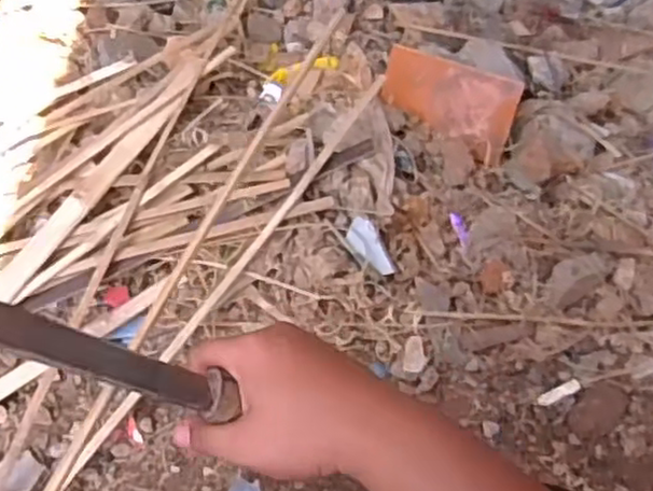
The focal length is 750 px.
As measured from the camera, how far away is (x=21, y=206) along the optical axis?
98.9cm

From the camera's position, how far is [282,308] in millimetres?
979

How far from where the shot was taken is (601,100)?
3.798 ft

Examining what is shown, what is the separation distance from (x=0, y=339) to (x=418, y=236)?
0.733 m

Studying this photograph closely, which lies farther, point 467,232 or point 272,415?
point 467,232

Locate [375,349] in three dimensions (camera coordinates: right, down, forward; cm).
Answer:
(6.2, 13.3, 95.9)

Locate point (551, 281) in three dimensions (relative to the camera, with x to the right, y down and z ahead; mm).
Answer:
(292, 47, 990)

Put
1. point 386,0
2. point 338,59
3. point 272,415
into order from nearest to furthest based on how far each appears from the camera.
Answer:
point 272,415, point 338,59, point 386,0

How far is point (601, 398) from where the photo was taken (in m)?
0.914

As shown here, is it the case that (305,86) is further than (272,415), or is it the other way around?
(305,86)

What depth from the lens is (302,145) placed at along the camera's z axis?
106.6 centimetres

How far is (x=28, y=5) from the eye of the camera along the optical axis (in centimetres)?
129.8

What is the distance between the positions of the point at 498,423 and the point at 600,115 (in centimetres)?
53.3

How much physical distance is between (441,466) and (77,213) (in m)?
0.731

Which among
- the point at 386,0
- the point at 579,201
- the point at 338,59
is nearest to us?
the point at 579,201

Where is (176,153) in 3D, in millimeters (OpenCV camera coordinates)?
(-220, -135, 1085)

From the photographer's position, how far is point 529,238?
101.8cm

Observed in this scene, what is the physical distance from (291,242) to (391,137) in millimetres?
224

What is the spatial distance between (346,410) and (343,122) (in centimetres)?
72.8

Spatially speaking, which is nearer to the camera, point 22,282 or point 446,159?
point 22,282

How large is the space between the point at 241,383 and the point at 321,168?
0.635 m

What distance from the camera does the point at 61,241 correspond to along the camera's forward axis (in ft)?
3.179

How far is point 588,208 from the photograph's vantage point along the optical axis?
105.1 centimetres
